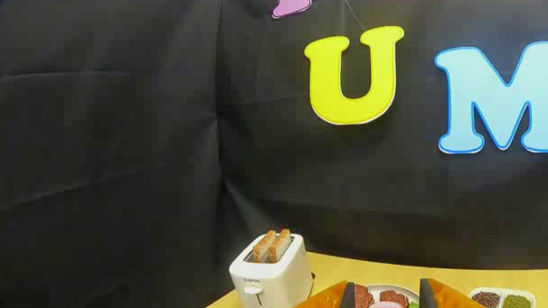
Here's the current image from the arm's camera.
Relative to the camera, the surface at <278, 10> is deeper than the toaster at <269, 275> by 0.440 m.
The surface at <279, 284> sits 0.493 m from the camera.
The estimated depth of the surface at <234, 248> from the camera is 1.120 m.
Along the camera's viewing axis, the surface at <312, 83> is 0.841 m out.
The distance separating the surface at <312, 83> and the toaster at <269, 275> is roughly 0.602 m.
The photo places the surface at <242, 58> at a depth of 1.036 m.
